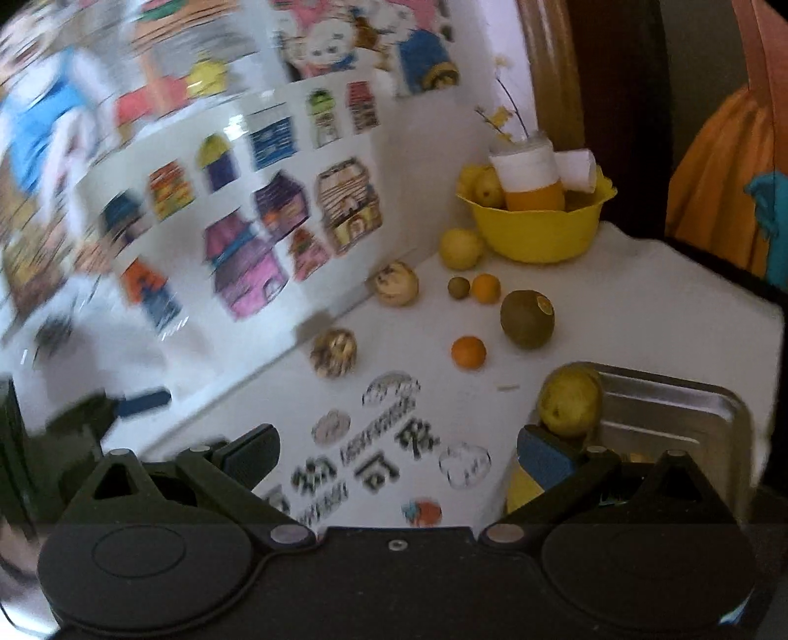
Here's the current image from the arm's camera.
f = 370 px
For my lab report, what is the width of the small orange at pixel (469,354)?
3.4 centimeters
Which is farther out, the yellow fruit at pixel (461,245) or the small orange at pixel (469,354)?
The yellow fruit
